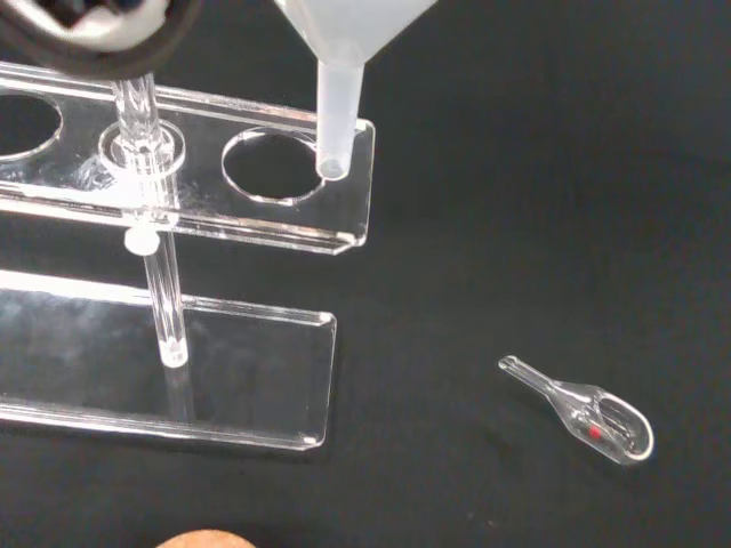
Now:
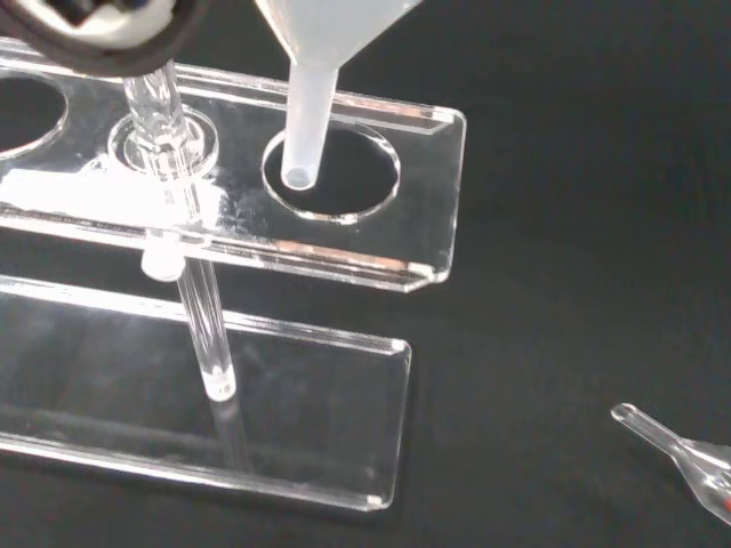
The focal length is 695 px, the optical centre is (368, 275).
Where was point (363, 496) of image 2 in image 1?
[300, 438]
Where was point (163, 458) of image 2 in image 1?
[126, 416]
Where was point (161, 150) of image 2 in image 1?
[140, 151]
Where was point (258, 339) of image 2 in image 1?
[206, 316]
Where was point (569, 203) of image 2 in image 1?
[465, 198]
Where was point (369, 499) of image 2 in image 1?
[305, 440]
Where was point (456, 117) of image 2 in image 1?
[367, 125]
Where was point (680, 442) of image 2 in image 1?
[551, 383]
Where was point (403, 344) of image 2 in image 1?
[330, 316]
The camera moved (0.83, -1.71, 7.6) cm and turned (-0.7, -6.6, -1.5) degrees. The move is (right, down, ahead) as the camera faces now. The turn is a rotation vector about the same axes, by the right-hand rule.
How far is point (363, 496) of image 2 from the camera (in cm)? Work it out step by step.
Match in image 1: (300, 438)
Lens distortion: small
Corrected for the turn = (300, 438) rotated by (0.7, 6.6, 1.5) degrees = (376, 428)
Disparity in y = 428 - 496 = -68 px
Pixels from centre = 428 - 275 = 153 px
Depth = (focal length · move down - pixels from centre · move ahead) / disparity = (695 · (-1.71) - 153 · 7.6) / (-68) = (-1188.45 - 1162.8) / (-68) = -2351.25 / (-68) = 34.6 cm
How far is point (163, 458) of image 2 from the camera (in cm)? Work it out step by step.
Match in image 1: (126, 416)
Lens distortion: small
Corrected for the turn = (126, 416) rotated by (0.7, 6.6, 1.5) degrees = (210, 398)
Disparity in y = 398 - 458 = -60 px
Pixels from centre = 398 - 275 = 123 px
Depth = (focal length · move down - pixels from centre · move ahead) / disparity = (695 · (-1.71) - 123 · 7.6) / (-60) = (-1188.45 - 934.8) / (-60) = -2123.25 / (-60) = 35.4 cm
